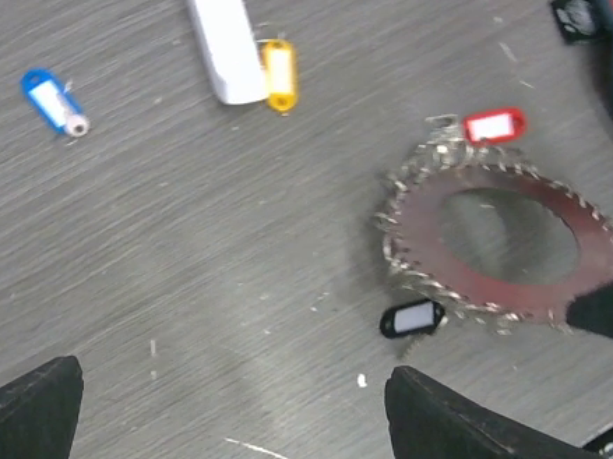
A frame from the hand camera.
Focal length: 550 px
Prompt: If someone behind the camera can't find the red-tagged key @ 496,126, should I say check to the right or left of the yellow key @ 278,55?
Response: right

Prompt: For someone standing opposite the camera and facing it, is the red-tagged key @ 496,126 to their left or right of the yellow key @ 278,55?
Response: left

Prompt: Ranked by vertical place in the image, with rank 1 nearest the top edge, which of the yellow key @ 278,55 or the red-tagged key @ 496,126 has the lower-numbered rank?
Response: the yellow key

